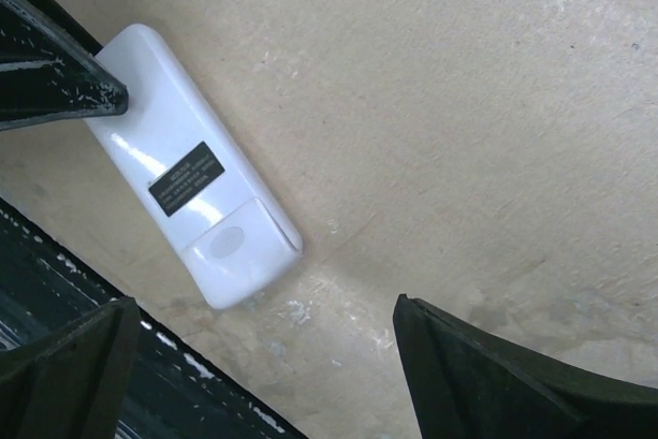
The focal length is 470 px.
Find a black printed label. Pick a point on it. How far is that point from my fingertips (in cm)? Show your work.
Where the fingertips would meet: pixel (266, 303), depth: about 14.8 cm
Black printed label: pixel (195, 171), depth: about 21.3 cm
Ahead = object depth - fingertip depth = 21.3 - 14.8 = 6.5 cm
Right of the fingertips: about -3.3 cm
Down from the fingertips: about -4.9 cm
Distance = sqrt(ahead^2 + right^2 + down^2) = sqrt(6.5^2 + (-3.3)^2 + (-4.9)^2) = 8.8 cm
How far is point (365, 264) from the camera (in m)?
0.22
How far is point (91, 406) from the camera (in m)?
0.11
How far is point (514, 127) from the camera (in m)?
0.19
